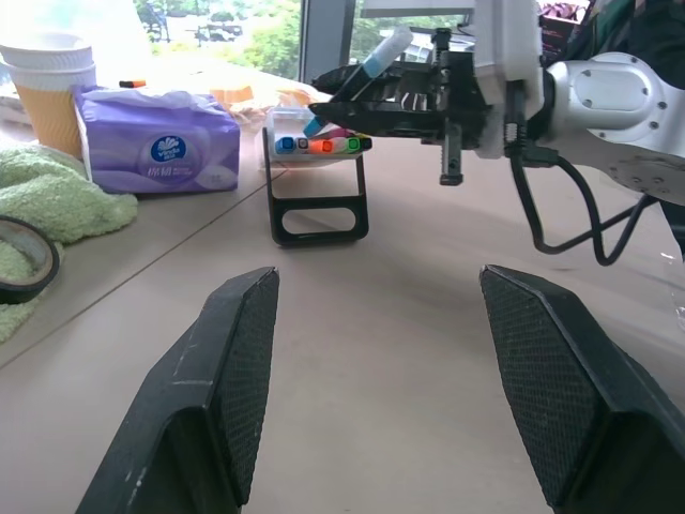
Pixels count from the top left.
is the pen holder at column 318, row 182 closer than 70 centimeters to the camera Yes
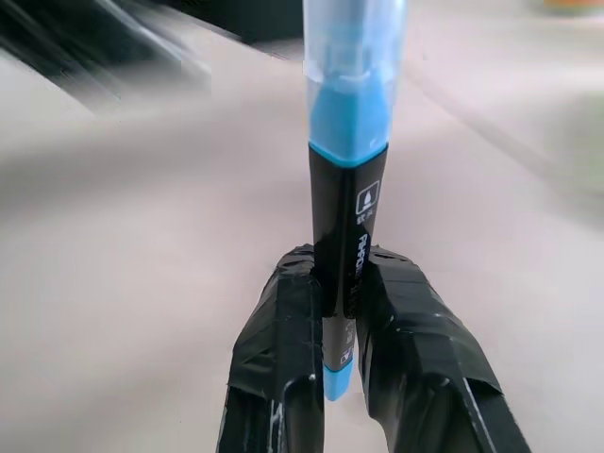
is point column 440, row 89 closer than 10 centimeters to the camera No
